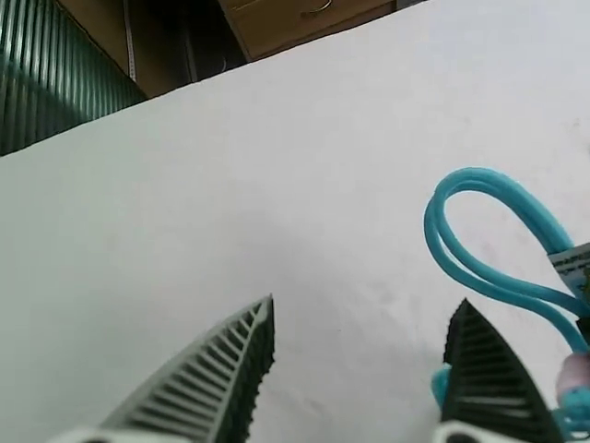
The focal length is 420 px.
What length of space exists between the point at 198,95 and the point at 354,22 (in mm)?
1045

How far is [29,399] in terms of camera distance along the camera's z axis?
37.9 cm

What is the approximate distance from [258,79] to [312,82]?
61mm

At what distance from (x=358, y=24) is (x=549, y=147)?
1.146 m

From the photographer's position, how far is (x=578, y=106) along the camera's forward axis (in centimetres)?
34.9

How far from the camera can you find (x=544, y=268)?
1.015ft

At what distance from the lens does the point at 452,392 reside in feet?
0.290

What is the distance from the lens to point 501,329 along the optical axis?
30.2cm

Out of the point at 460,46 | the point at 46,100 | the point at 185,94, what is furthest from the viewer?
the point at 46,100

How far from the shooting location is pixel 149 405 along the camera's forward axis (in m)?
0.084

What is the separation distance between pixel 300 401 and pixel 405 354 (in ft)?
0.287

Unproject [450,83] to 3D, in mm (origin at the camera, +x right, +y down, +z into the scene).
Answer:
(144, -128, 388)

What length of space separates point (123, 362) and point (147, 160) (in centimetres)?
20.4

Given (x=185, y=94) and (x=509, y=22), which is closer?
(x=509, y=22)

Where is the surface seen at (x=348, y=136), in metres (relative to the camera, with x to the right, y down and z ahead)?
(0.051, -0.080, 0.394)

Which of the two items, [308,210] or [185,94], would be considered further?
[185,94]

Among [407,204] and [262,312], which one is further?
[407,204]

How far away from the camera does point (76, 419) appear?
1.183 ft

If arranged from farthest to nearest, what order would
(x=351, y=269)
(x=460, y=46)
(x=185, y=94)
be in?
(x=185, y=94), (x=460, y=46), (x=351, y=269)

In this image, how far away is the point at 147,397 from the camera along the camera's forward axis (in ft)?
0.281

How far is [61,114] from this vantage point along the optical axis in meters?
0.878

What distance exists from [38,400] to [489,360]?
1.359 feet

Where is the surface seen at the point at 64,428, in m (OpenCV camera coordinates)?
(-0.200, 0.180, 0.360)
